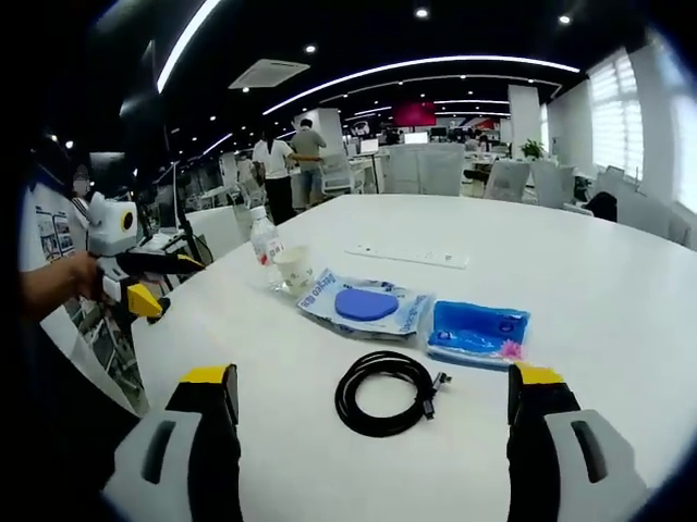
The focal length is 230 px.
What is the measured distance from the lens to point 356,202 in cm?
104.8

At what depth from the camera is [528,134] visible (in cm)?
357.9

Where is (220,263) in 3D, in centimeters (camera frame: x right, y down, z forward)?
(-48.3, -0.3, 65.9)

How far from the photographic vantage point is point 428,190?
3.810ft

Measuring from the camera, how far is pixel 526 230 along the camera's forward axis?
611 millimetres

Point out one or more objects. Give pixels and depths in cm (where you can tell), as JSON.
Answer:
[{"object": "blue packet", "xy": [477, 331], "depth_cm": 27.4}, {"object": "blue disc", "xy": [365, 306], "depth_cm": 38.3}, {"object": "cable", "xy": [383, 392]}, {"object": "paper cup", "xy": [289, 265], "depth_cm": 41.9}, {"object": "white table", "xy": [610, 283]}, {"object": "water bottle", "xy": [261, 238]}]

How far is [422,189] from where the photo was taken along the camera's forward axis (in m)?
1.183

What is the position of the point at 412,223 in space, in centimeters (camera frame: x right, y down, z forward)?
(15.5, -13.6, 73.8)

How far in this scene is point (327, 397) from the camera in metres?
0.253

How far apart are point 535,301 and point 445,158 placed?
3.065 feet

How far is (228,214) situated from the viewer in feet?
6.310

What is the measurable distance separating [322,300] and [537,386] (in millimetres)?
389

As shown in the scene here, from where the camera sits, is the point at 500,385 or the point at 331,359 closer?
the point at 500,385

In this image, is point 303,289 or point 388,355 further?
point 303,289

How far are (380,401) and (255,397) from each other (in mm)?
171

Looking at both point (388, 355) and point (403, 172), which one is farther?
point (403, 172)

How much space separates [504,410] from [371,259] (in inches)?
16.99

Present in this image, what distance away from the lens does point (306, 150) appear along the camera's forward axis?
329.7 centimetres
